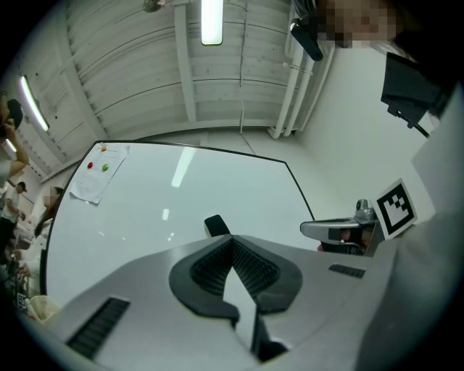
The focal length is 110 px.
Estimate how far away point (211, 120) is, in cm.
136.4
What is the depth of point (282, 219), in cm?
44.9
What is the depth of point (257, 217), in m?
0.42
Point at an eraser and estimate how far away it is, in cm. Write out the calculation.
Position in the image: (215, 226)
Opposite edges: (208, 231), (224, 222)
Span in the image = sqrt((224 - 208)^2 + (231 - 222)^2) = 18 px
Physical span: about 5.3 cm
Depth = focal length * physical span / span in the image = 110 * 5.3 / 18 = 32.4 cm
